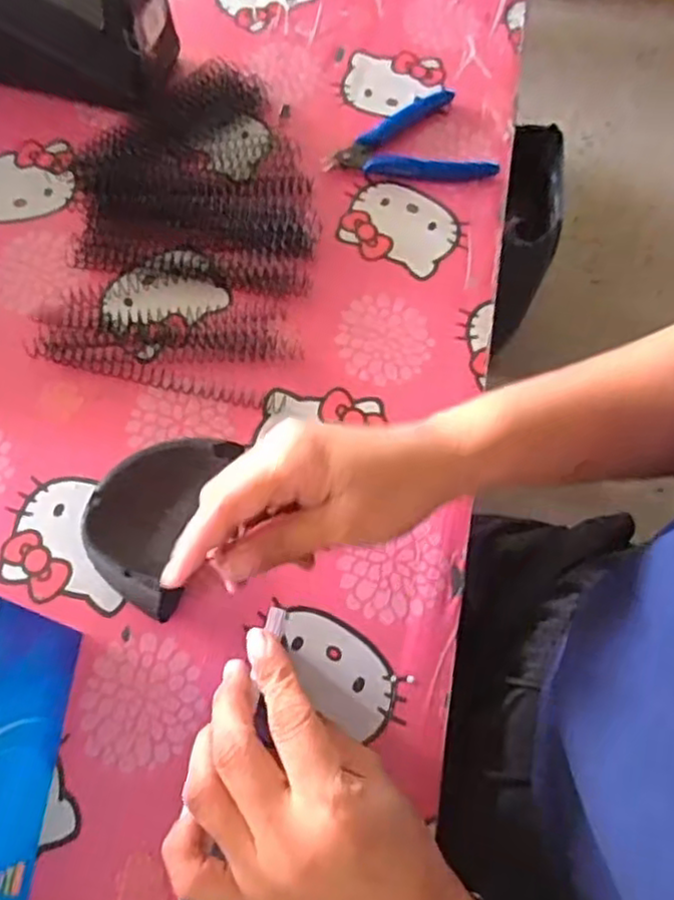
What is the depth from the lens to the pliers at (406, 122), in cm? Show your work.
Edge pixels: (331, 163), (497, 164)
Real size across the line of sight: about 12.2 cm
Size in the image = sqrt((497 - 331)^2 + (164 - 163)^2) = 166 px
Focal length: about 690 px
Depth = focal length * real size / size in the image = 690 * 12.2 / 166 = 50.7 cm
